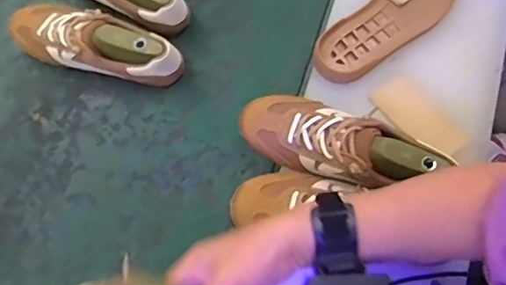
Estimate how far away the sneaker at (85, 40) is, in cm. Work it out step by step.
Opposite edges: (8, 23), (183, 61)
Physical span parallel to the image plane ≈ 25.1 cm
Span in the image = √((183 − 8)² + (61 − 23)²) = 179 px
Focal length ≈ 500 px
Depth = focal length × physical span / span in the image = 500 × 25.1 / 179 = 70.1 cm
